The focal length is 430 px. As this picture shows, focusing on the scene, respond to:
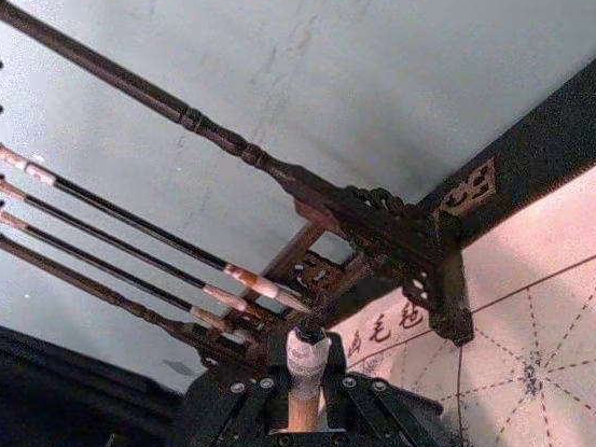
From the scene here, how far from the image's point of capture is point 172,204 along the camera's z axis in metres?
0.486

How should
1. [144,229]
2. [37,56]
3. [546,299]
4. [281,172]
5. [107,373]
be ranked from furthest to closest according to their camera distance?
[107,373] → [37,56] → [144,229] → [281,172] → [546,299]

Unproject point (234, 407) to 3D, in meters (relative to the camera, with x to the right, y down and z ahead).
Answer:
(-0.021, 0.060, 0.138)

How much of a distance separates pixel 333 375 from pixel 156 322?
0.313 metres

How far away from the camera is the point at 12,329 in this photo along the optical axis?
3.046 ft

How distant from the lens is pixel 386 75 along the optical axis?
31.8 cm

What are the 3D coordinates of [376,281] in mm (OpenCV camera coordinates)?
(71, 53, 389)

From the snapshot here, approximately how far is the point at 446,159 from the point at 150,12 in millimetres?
268

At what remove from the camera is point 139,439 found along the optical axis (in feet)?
3.059

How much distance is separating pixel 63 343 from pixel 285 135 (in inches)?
32.70

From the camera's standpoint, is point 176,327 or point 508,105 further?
point 176,327

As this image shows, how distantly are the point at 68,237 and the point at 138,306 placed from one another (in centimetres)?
23.5

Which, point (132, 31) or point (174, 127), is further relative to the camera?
point (174, 127)

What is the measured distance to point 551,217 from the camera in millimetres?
242

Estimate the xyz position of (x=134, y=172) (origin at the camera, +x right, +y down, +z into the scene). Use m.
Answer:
(-0.180, -0.056, 0.459)

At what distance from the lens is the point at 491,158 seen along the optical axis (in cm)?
31.7

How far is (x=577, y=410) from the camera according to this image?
7.12 inches

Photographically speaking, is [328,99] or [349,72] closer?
[349,72]

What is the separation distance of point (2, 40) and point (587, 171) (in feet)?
1.510

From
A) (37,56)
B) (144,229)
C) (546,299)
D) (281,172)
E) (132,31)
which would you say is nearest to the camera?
(546,299)

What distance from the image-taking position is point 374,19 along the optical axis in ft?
0.950

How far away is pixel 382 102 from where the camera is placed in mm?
336

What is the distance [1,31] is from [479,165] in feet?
1.381
